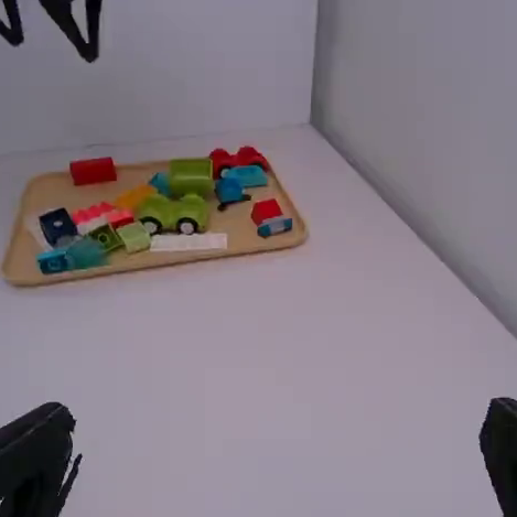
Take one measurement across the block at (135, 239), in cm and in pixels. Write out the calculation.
Real span: about 3.8 cm
Endpoints: (128, 225), (142, 250)
Span in the image = sqrt((142 - 128)^2 + (250 - 225)^2) = 29 px
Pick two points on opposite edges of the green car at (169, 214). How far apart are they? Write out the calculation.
Real span: about 9.4 cm
Endpoints: (136, 215), (208, 213)
Span in the image = sqrt((208 - 136)^2 + (215 - 213)^2) = 72 px
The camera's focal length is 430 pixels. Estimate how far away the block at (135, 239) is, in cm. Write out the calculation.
Depth = focal length * real span / span in the image = 430 * 3.8 / 29 = 56.3 cm
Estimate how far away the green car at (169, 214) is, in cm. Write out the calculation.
Depth = focal length * real span / span in the image = 430 * 9.4 / 72 = 56.1 cm
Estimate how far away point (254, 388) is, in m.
0.40
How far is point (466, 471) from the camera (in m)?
0.35
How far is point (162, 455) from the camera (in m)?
0.35
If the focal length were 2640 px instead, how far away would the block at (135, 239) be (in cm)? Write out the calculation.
Depth = focal length * real span / span in the image = 2640 * 3.8 / 29 = 345.9 cm
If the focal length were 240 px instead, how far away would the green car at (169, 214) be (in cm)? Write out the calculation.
Depth = focal length * real span / span in the image = 240 * 9.4 / 72 = 31.3 cm
